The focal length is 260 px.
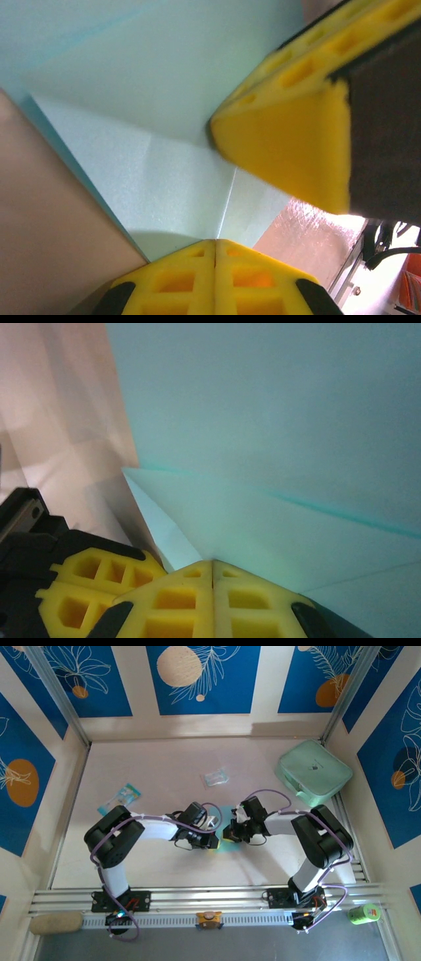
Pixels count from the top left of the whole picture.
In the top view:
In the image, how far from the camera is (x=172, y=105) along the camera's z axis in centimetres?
6.8

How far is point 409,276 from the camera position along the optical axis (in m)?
0.58

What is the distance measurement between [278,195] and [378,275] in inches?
14.27

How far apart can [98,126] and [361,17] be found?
0.06m

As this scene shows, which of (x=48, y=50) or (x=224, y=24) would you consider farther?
(x=224, y=24)

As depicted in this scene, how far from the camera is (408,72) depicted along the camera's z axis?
4.2 cm

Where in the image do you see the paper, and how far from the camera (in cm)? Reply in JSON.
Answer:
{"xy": [130, 98], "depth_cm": 6.0}

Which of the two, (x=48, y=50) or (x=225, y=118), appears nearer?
(x=48, y=50)

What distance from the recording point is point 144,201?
6.9cm

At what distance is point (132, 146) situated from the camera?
6.3 cm

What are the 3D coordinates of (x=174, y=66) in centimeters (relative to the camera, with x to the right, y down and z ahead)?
(-0.9, -2.3, 6.5)

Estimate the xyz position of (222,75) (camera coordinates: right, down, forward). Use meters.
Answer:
(0.004, -0.024, 0.077)

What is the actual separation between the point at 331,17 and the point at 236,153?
0.153 feet

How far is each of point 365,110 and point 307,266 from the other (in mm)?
147

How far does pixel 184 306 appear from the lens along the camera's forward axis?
0.06m

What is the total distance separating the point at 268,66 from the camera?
0.262 ft

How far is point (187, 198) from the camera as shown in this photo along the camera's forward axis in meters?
0.08
